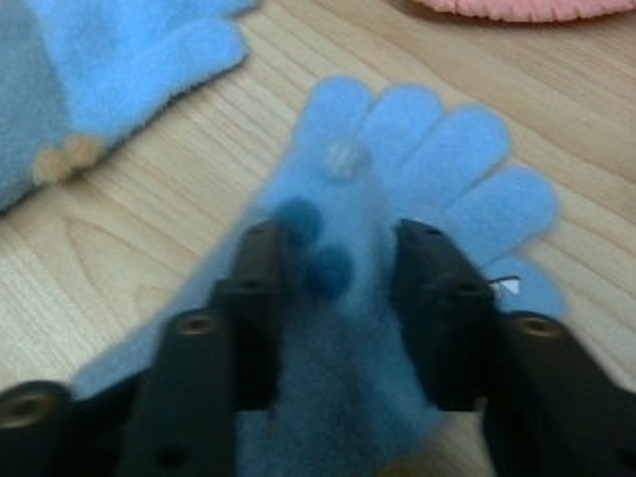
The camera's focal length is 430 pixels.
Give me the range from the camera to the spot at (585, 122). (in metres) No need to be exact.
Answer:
0.14 m
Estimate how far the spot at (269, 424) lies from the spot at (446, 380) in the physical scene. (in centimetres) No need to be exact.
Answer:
3 cm
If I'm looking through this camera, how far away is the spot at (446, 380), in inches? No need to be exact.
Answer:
3 in
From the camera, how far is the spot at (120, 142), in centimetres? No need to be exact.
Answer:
13 cm
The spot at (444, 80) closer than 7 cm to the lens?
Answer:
No
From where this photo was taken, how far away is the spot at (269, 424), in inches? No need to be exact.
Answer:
3 in
